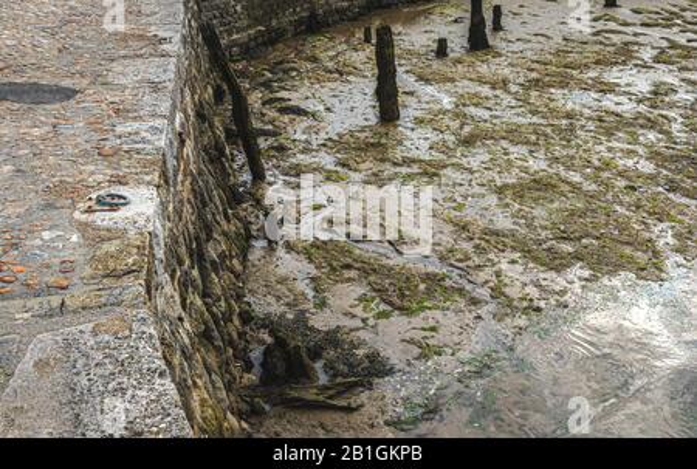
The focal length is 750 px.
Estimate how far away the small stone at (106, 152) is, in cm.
388.5
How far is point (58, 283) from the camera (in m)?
2.842
